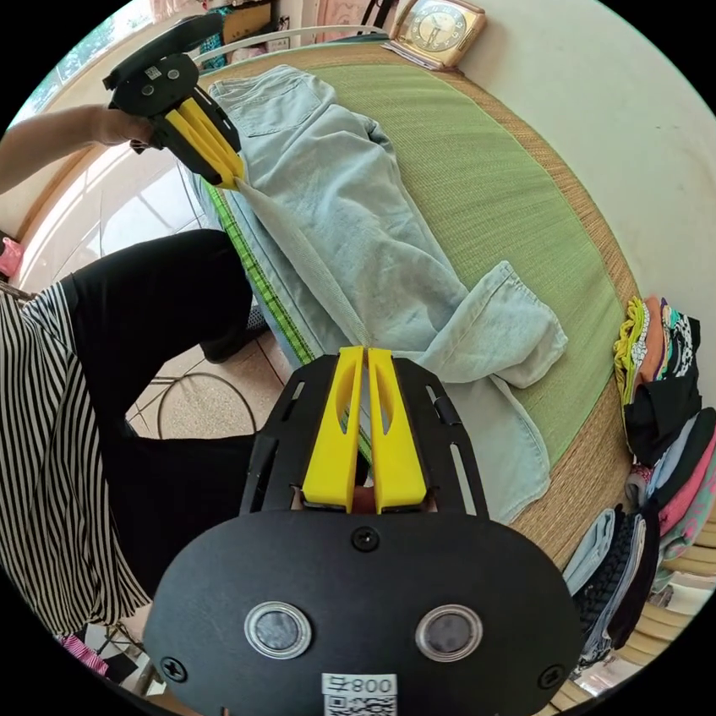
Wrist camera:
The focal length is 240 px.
deeper object, point (236,212) vs point (395,483): point (236,212)
point (401,186) depth: 0.32 metres
point (301,325) depth (from camera): 0.28 metres
point (380,265) distance from lens: 0.30 metres
